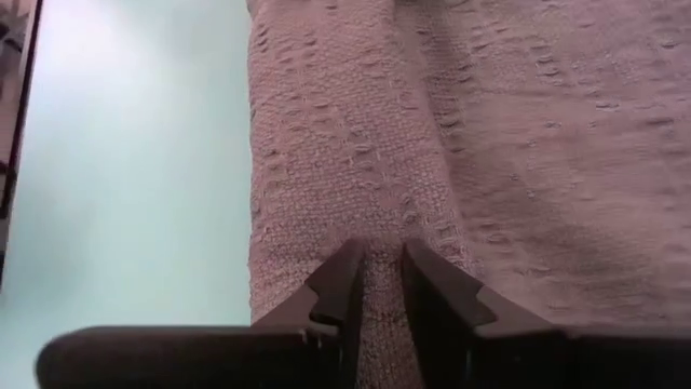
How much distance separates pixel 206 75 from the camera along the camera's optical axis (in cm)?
18.8

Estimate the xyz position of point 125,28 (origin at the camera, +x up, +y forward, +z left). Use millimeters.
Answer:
(112, 232, 148)

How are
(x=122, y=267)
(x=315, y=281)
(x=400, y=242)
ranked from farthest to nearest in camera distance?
(x=122, y=267), (x=400, y=242), (x=315, y=281)

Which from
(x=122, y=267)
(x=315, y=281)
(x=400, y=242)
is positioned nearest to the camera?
(x=315, y=281)

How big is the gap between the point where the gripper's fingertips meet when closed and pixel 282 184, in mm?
39

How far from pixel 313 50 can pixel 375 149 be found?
0.047m

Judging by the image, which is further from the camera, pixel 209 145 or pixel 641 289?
pixel 209 145

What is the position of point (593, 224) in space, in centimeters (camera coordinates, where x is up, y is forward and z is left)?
(-0.9, 10.7, -7.6)

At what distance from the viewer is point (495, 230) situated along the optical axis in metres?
0.113

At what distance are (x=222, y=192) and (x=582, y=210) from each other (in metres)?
0.135

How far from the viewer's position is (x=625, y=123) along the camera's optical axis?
0.117 meters

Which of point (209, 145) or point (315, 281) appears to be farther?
point (209, 145)

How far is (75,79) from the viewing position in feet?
0.735

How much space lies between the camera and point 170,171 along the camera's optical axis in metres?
0.166

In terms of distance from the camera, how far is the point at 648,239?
10.1 centimetres

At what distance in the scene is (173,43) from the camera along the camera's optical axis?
0.687ft

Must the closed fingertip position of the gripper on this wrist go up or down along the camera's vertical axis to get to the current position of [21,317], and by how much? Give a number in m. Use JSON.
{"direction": "down", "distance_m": 0.035}

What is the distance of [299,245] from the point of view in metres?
0.107

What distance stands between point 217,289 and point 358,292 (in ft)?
0.246

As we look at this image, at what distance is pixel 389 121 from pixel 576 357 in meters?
0.094

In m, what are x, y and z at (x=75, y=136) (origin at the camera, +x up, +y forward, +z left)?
(0.034, 0.199, 0.156)

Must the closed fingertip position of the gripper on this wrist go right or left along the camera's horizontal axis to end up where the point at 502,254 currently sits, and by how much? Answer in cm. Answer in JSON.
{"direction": "right", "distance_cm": 3.9}

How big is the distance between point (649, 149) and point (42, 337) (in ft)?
0.785

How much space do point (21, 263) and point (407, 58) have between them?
7.99 inches

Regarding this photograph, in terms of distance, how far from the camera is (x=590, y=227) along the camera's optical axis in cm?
10.7

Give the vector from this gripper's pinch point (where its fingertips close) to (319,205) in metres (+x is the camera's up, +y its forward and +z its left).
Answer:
(0.015, 0.001, 0.019)
